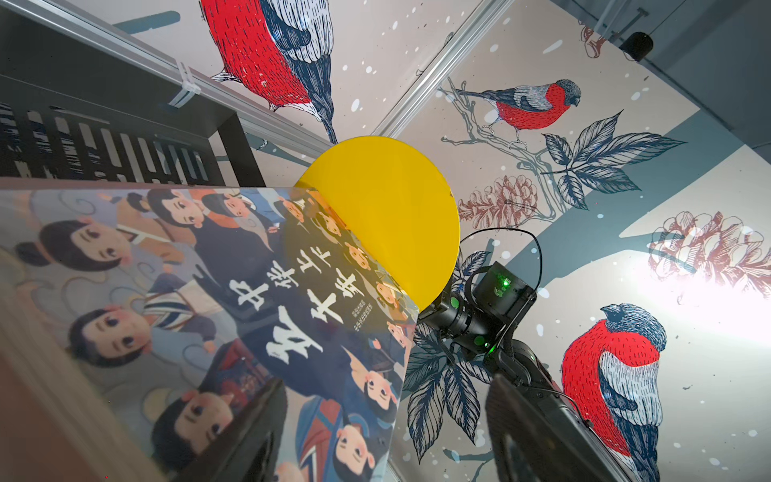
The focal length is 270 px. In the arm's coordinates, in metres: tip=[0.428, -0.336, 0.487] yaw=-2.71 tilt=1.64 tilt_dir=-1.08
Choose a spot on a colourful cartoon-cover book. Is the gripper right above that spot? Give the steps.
Colourful cartoon-cover book: pixel (196, 293)
Where the gripper would land: (302, 460)
Error right in the picture ≈ -0.071 m
Error up in the picture ≈ 0.037 m
Picture right, in the arm's axes = (cos(yaw), sin(yaw)) = (cos(-2.71), sin(-2.71)) = (-0.908, -0.418)
Picture up, in the arm's axes = (-sin(yaw), cos(yaw)) = (0.418, -0.908)
Move = error right × picture right + error up × picture up = -0.071 × (-0.908, -0.418) + 0.037 × (0.418, -0.908) = (0.080, -0.004) m
Target = tip + move = (0.428, -0.336) + (0.080, -0.004) = (0.508, -0.340) m
Length of the move = √(0.080² + (-0.004)²) = 0.080 m
Lined up (within 0.02 m)? 0.080 ≥ 0.02, so no
